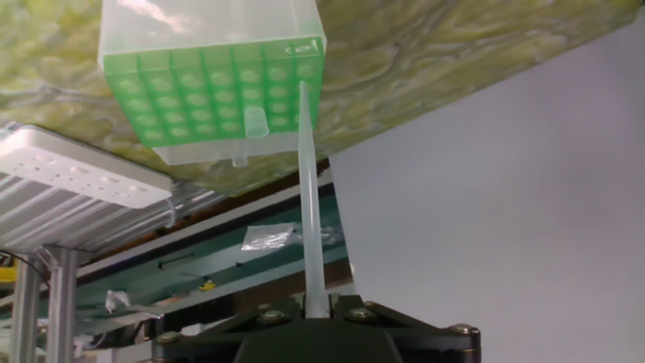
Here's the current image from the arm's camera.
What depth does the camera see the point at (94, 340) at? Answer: 235.3 cm
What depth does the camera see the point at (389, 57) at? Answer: 50.0 cm
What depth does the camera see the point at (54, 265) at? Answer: 81.6 cm
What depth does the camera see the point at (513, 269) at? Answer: 66.7 cm
